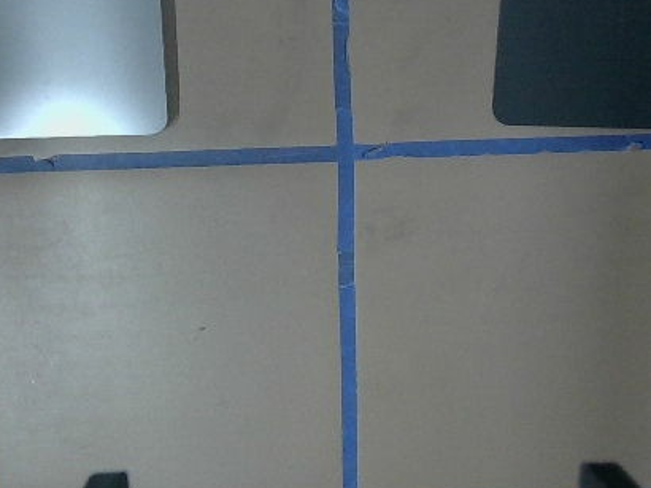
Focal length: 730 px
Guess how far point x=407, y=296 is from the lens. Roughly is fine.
About 47 cm.
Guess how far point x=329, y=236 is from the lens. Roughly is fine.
About 46 cm.
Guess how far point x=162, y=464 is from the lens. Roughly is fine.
About 49 cm.
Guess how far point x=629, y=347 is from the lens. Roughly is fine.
About 49 cm.
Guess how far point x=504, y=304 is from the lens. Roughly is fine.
About 48 cm.
